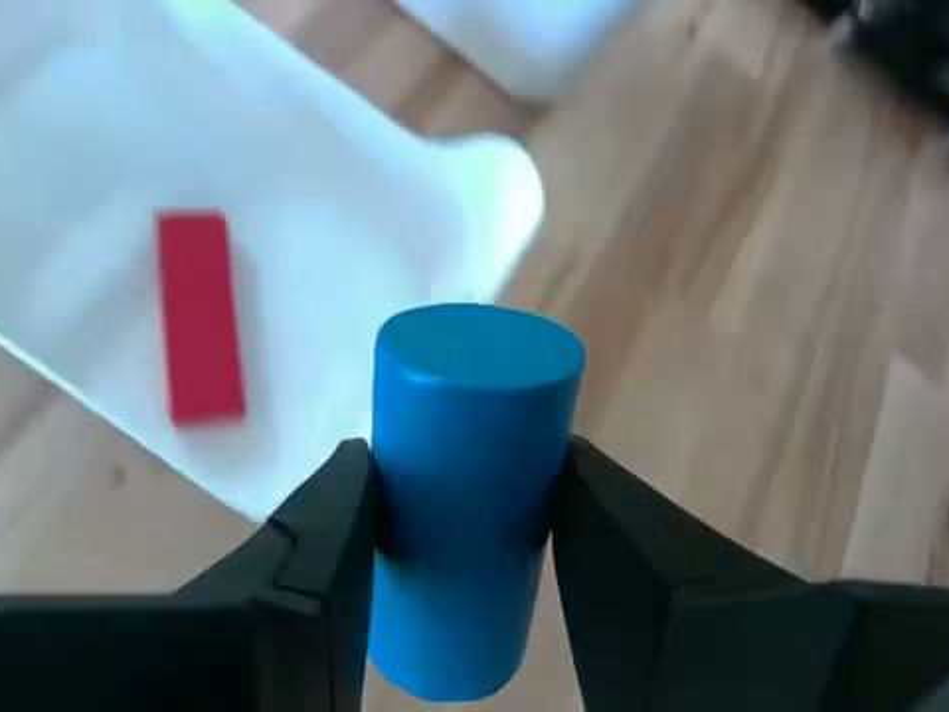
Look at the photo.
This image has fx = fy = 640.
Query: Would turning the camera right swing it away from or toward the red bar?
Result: Away from.
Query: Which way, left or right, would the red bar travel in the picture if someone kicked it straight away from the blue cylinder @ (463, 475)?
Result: Left.
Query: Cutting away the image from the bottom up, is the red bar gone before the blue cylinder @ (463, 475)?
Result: No.
